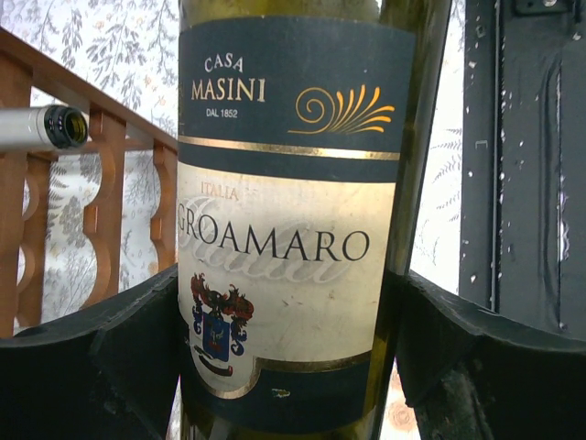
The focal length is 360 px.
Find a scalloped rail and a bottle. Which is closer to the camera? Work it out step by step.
Scalloped rail: pixel (119, 132), depth ≈ 36.9 cm
Bottle: pixel (308, 95), depth ≈ 7.4 cm
Depths: 7.4 < 36.9
Answer: bottle
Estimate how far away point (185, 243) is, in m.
0.10
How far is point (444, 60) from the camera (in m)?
0.43
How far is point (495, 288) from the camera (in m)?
0.41
